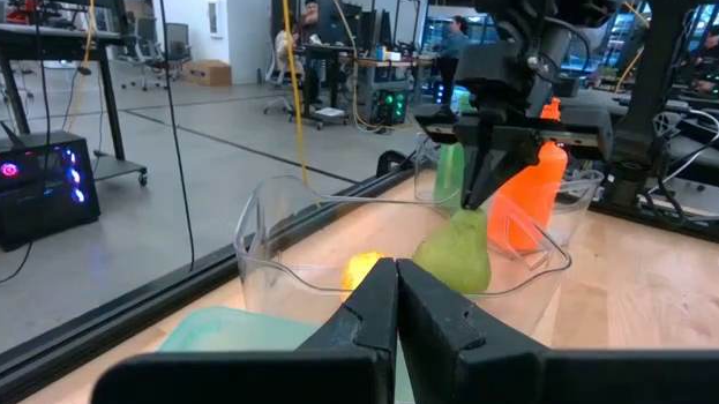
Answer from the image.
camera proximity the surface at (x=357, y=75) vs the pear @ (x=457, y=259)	pear @ (x=457, y=259)
